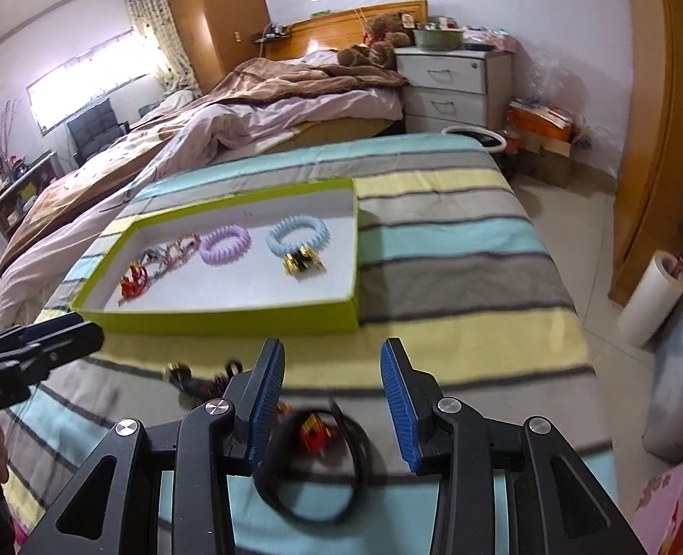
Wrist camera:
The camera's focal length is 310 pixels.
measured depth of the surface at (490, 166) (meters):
0.32
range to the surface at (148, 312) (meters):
0.20
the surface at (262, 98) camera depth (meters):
0.95
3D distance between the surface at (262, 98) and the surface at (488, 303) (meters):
1.07
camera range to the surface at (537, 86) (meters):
1.01
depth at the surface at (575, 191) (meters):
1.08
